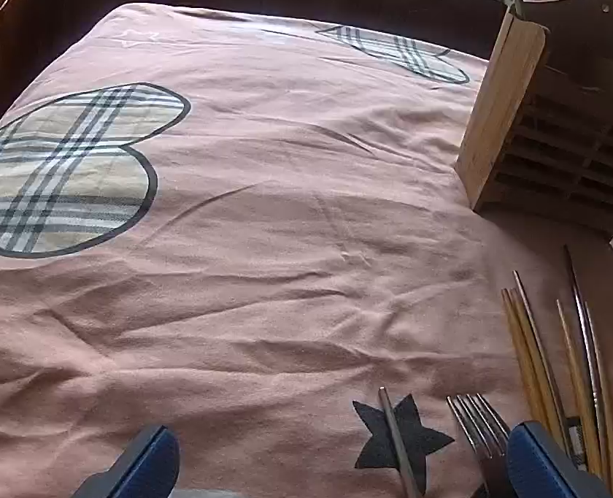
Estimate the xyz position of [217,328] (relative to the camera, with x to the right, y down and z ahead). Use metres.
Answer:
(-0.039, 0.034, 0.193)

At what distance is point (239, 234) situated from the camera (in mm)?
242

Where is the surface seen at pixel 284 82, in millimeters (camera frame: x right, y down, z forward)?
(-21, -153, 396)

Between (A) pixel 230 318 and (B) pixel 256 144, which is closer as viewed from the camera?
(A) pixel 230 318

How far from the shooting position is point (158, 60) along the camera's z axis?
40.1 cm

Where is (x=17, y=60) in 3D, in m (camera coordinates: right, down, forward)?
(-0.868, -0.590, 1.063)

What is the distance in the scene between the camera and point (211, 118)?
1.078 feet

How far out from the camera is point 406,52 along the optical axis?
54.2cm

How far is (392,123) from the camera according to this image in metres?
0.368

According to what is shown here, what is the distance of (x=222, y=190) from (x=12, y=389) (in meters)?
0.161

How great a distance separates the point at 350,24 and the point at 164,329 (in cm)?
131.7

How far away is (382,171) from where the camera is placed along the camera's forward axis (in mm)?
316

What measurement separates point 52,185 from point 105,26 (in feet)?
1.113

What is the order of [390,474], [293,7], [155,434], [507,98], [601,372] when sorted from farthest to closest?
[293,7]
[507,98]
[601,372]
[390,474]
[155,434]

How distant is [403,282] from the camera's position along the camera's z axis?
238mm

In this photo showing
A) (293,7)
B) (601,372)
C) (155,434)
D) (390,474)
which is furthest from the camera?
(293,7)

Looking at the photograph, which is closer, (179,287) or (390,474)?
(390,474)

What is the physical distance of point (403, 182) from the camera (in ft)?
1.017

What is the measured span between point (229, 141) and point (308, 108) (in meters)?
0.090

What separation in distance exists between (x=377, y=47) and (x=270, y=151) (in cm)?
31.2

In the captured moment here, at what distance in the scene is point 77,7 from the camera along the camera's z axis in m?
1.170

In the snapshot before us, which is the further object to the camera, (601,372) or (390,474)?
(601,372)

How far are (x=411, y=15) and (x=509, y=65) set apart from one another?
1152mm
